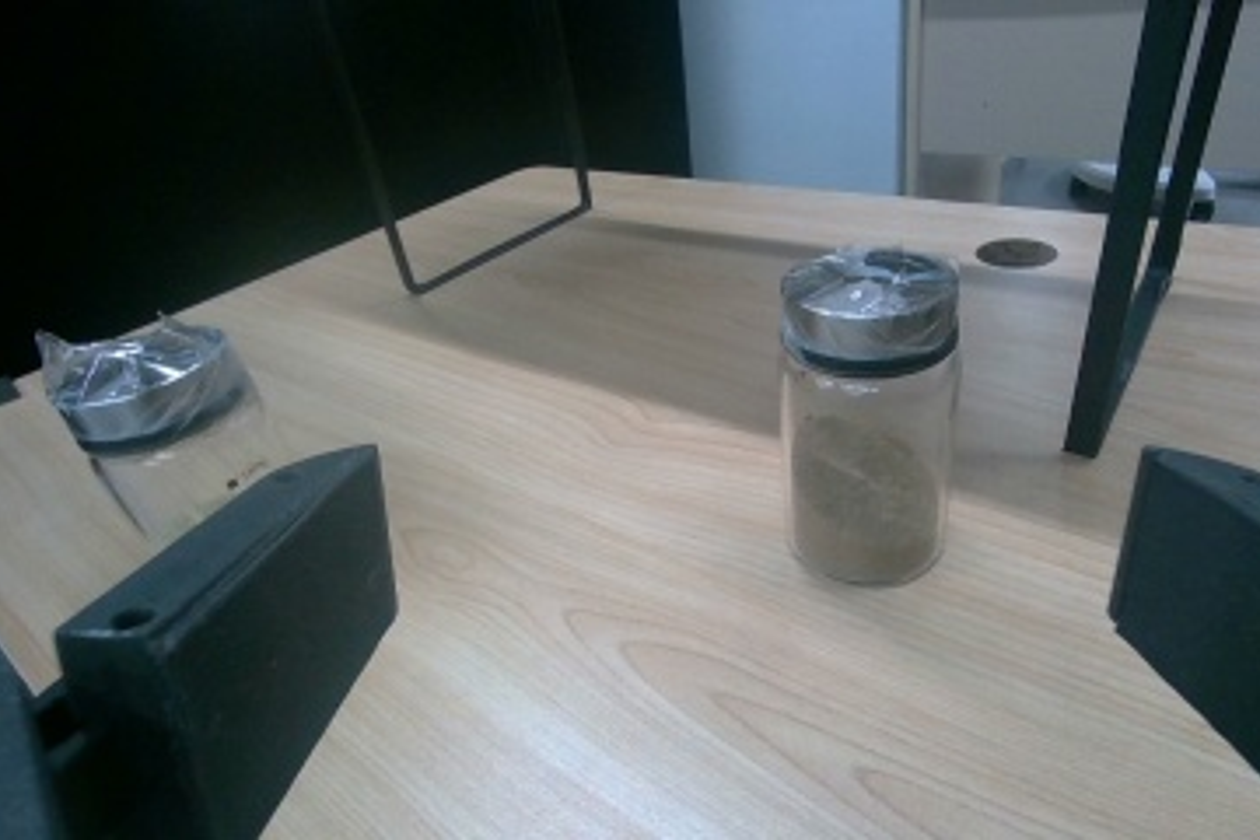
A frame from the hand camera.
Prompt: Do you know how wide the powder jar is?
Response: ~0.061 m

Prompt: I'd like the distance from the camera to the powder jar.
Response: ~0.263 m

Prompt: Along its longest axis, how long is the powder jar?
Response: ~0.131 m

